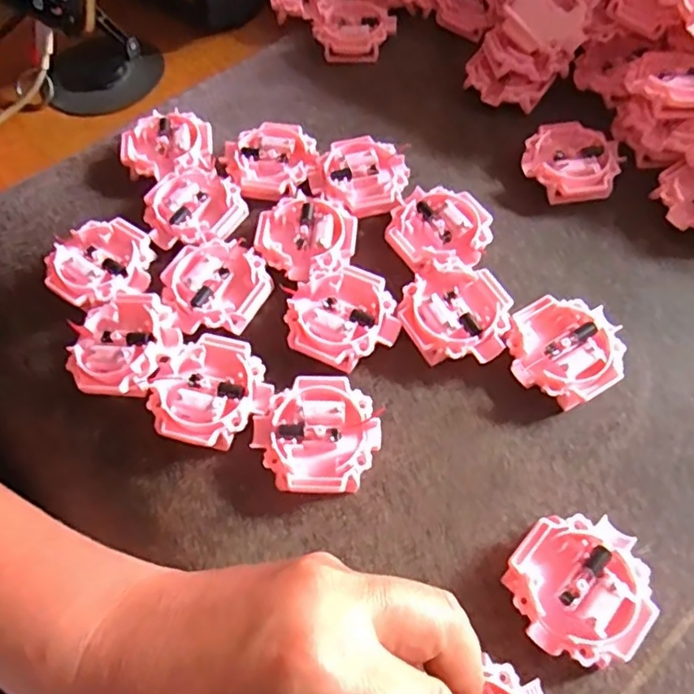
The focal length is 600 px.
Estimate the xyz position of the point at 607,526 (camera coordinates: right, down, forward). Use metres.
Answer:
(0.106, 0.073, 0.244)

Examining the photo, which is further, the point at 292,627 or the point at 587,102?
the point at 587,102

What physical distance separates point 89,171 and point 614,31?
334 millimetres

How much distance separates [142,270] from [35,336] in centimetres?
6.4

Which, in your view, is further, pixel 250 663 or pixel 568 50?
pixel 568 50

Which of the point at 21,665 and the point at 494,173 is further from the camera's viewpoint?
the point at 494,173

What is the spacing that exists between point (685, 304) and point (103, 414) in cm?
29.6

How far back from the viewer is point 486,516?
26.0cm

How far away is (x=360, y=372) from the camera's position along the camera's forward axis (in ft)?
0.957

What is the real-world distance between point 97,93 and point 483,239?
0.928ft

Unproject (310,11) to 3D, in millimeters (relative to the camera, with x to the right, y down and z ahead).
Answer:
(-25, -236, 423)

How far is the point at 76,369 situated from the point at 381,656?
0.631ft

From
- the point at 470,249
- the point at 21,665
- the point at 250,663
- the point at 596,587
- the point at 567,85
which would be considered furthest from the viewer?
the point at 567,85

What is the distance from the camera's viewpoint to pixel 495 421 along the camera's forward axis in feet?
0.919

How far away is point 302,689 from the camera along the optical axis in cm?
16.1

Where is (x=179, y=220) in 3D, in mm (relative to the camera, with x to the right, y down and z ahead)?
(-91, -68, 325)

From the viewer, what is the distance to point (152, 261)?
319 mm

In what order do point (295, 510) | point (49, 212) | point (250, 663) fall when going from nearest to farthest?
point (250, 663) → point (295, 510) → point (49, 212)

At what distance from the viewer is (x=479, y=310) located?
29.3 centimetres

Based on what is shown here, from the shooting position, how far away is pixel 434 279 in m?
0.305

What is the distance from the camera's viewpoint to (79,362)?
283 mm

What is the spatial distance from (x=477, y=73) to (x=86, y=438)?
31.4 cm

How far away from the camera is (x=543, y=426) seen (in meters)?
0.278
